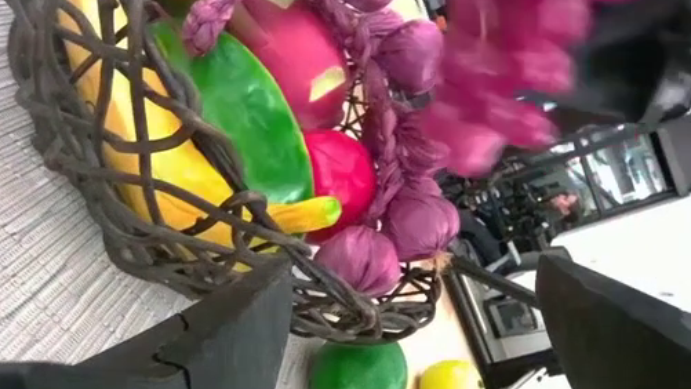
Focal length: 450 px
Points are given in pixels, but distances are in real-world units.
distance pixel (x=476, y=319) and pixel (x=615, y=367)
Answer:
0.774 m.
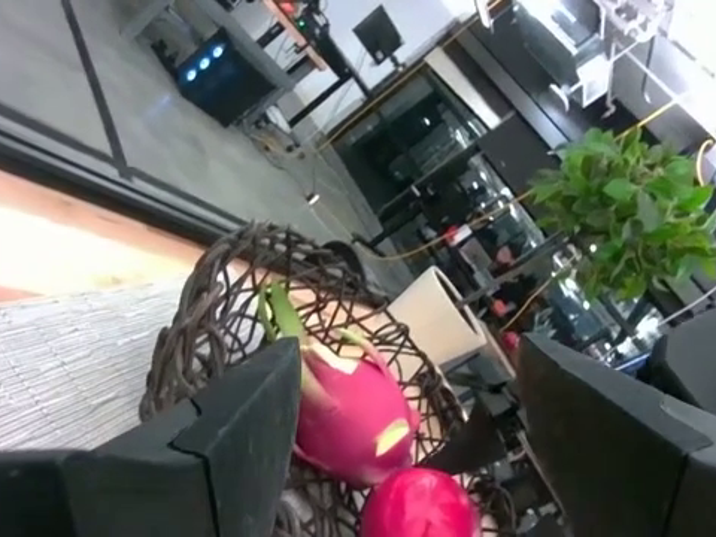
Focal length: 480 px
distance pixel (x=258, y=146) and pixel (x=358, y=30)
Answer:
1.134 m.
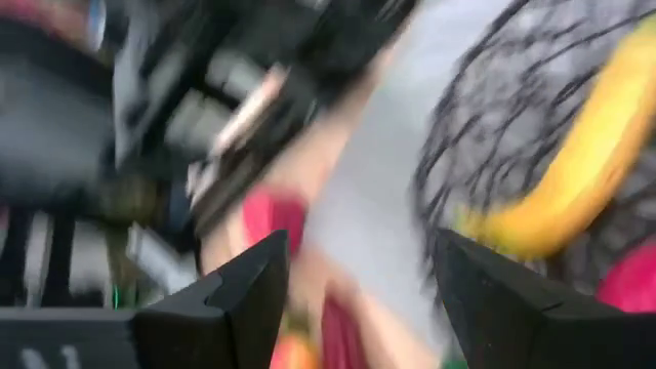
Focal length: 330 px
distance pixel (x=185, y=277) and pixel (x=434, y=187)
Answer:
0.393 m.
